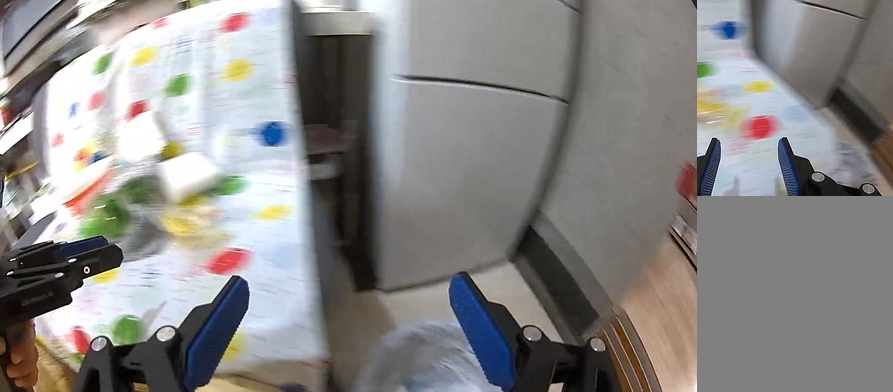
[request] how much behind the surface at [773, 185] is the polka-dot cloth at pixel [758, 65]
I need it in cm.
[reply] Seen from the camera, the polka-dot cloth at pixel [758, 65] lies further off than the surface at [773, 185] by about 19 centimeters.
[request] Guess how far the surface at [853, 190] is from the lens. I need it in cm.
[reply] Measured from the camera, the surface at [853, 190] is 8 centimeters away.
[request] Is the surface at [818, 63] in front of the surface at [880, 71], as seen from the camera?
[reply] Yes.
